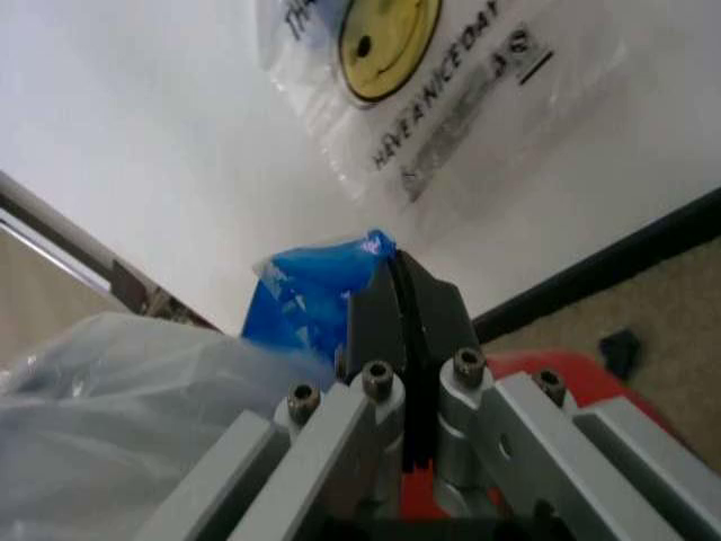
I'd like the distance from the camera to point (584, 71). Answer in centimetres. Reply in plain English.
The depth of point (584, 71) is 36.3 cm.
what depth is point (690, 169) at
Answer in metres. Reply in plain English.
Point (690, 169) has a depth from the camera of 0.393 m.
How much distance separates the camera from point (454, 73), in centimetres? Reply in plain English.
The z-distance from the camera to point (454, 73) is 39.1 cm.
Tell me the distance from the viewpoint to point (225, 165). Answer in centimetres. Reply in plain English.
Point (225, 165) lies at roughly 59.2 cm from the camera.
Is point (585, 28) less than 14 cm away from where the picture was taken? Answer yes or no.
no
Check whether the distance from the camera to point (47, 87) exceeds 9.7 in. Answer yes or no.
yes
